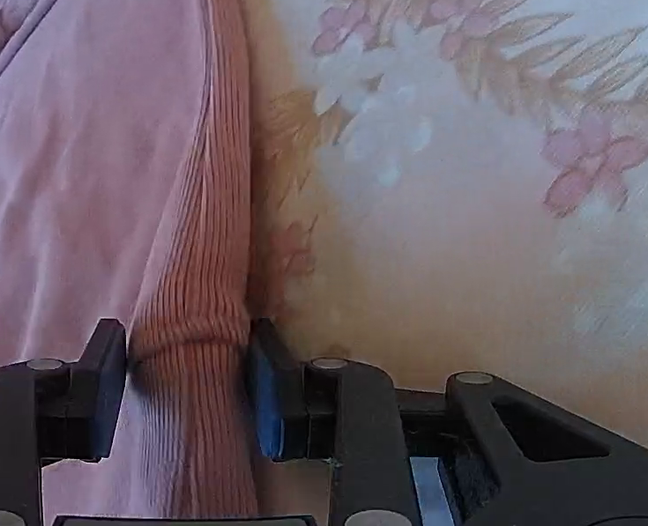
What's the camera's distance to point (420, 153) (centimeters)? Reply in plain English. Relative to the camera, point (420, 153) sits at a depth of 15 cm.
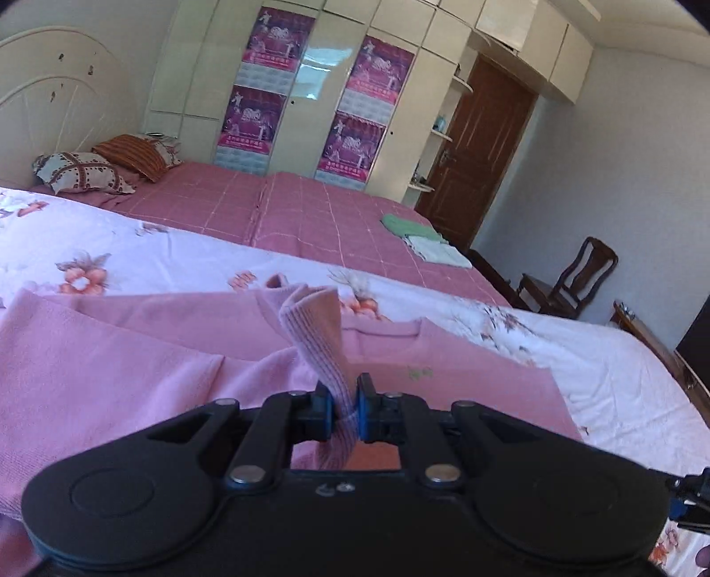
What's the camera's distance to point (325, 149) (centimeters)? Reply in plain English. Relative to the camera, point (325, 149) sits at a depth of 217 cm.
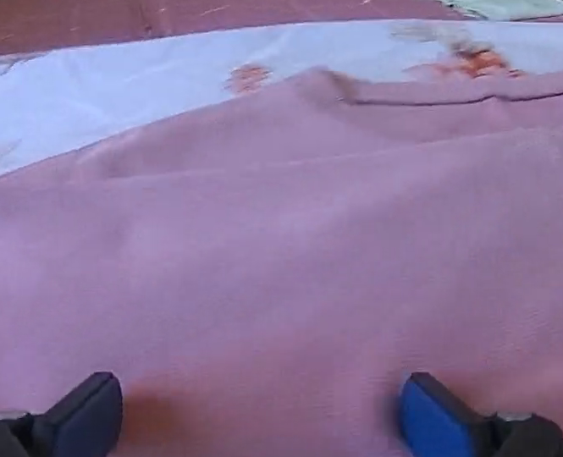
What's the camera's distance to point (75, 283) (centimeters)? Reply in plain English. Relative to the camera, point (75, 283) sits at a depth of 19 cm.
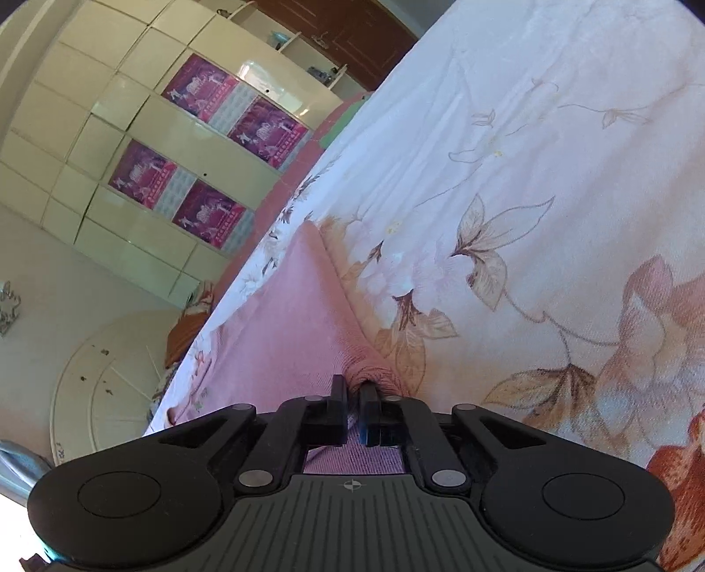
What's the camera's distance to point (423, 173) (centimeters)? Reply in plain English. Relative to the camera, point (423, 173) sits at a depth of 21 cm.
